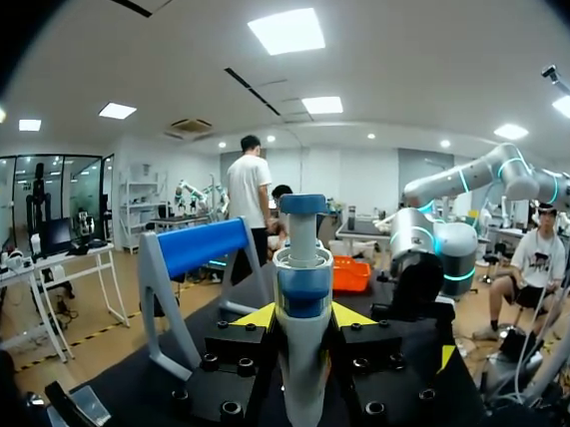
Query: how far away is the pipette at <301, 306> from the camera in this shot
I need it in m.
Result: about 0.075 m
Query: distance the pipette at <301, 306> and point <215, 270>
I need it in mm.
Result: about 3045 mm
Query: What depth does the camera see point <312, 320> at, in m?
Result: about 0.074 m
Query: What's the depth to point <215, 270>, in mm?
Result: about 2842 mm
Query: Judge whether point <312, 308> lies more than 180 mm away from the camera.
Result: no
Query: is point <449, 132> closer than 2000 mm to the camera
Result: no
